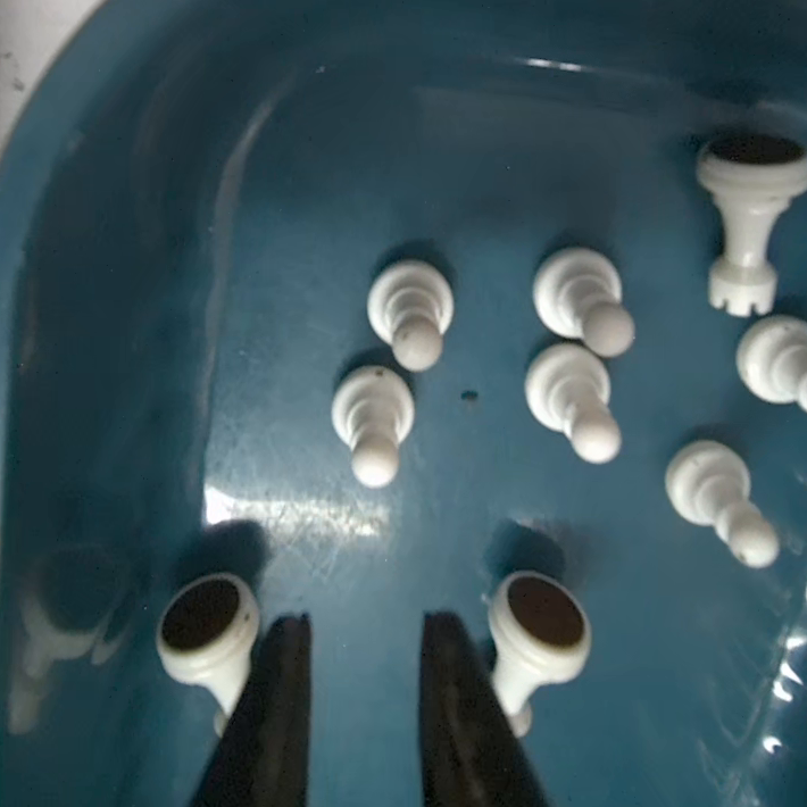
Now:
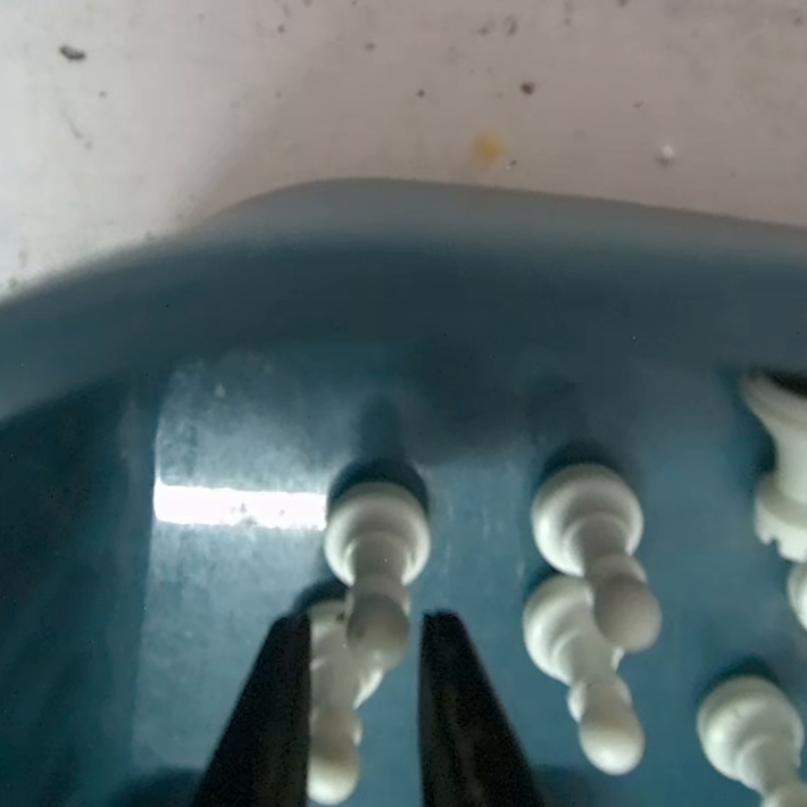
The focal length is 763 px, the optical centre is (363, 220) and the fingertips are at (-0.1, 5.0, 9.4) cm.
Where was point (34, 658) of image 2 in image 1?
[136, 377]
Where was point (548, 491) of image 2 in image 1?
[546, 266]
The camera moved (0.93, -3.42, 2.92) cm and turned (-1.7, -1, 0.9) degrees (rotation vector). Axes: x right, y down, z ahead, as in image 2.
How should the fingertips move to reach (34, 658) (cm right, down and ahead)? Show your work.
In image 1: (136, 377)
Lens distortion: small
With the camera's turn undone = (136, 377) rotated by (1.7, 1, -0.9) degrees = (154, 356)
Parallax in y = 356 - 658 = -302 px
Pixels from centre = 356 - 220 = 136 px
Depth = (focal length * move down - pixels from centre * move ahead) / parallax = (763 * (-3.42) - 136 * 2.92) / (-302) = (-2609.46 - 397.12) / (-302) = -3006.58 / (-302) = 10.0 cm
Right of the camera: about -4.3 cm
Down from the camera: about 5.3 cm
Offset = (right, down, depth) - fingertips = (-4.3, 5.3, 10.0) - (-0.1, 5.0, 9.4) = (-4.2, 0.3, 0.6) cm
If I closed now, would that point be between the fingertips? maybe
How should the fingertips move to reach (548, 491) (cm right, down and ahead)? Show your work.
In image 1: (546, 266)
Lens distortion: small
With the camera's turn undone = (546, 266) rotated by (1.7, 1, -0.9) degrees = (560, 240)
Parallax in y = 240 - 491 = -251 px
Pixels from centre = 240 - 220 = 20 px
Depth = (focal length * move down - pixels from centre * move ahead) / parallax = (763 * (-3.42) - 20 * 2.92) / (-251) = (-2609.46 - 58.4) / (-251) = -2667.86 / (-251) = 10.6 cm
Right of the camera: about 2.6 cm
Down from the camera: about 3.5 cm
Offset = (right, down, depth) - fingertips = (2.6, 3.5, 10.6) - (-0.1, 5.0, 9.4) = (2.7, -1.5, 1.2) cm
If I closed now, would that point be between the fingertips? no
